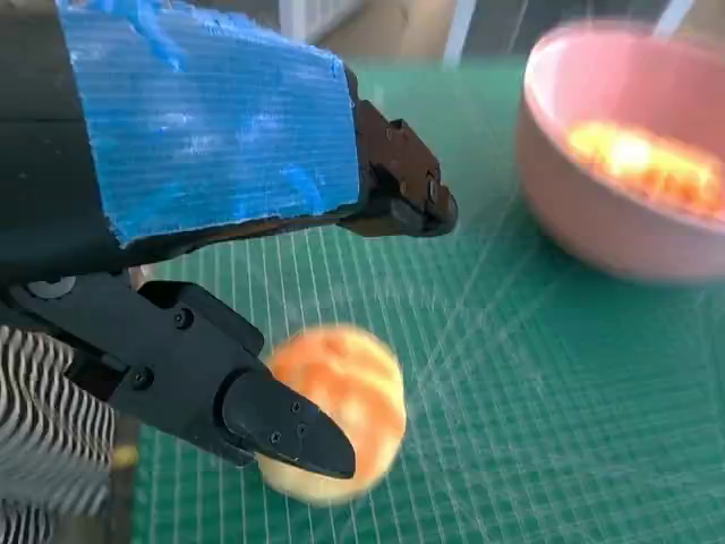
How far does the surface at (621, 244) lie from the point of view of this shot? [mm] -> Around 221 millimeters
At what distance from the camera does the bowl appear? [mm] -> Around 263 millimeters
